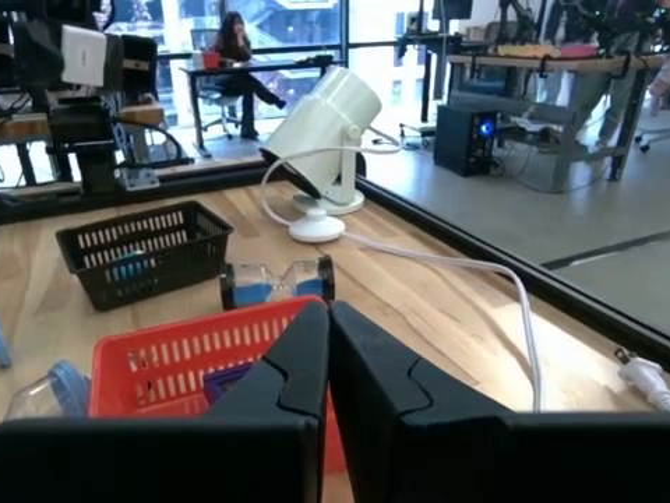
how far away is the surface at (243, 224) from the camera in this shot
Roughly 59.6 cm from the viewpoint.
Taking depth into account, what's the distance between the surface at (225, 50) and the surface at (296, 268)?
353.5 cm or so.
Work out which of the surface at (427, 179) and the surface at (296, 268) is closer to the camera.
The surface at (296, 268) is the nearer one.
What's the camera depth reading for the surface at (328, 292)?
Maybe 40.1 cm.
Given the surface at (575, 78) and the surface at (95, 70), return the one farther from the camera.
The surface at (575, 78) sits farther back.
